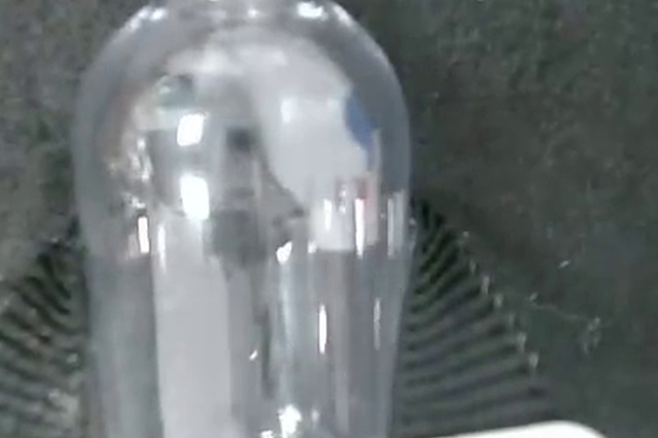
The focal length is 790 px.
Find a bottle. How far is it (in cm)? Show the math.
Location: (243, 127)
Edge pixels: (78, 201), (406, 201)
Span in pixels = 406 − 78 = 328 px
Actual span ≈ 5.4 cm
Distance from the camera = focal length × actual span ÷ span in pixels = 790 × 5.4 ÷ 328 = 13.0 cm
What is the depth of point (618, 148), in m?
0.128
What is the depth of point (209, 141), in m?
0.126
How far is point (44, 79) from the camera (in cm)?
12.0
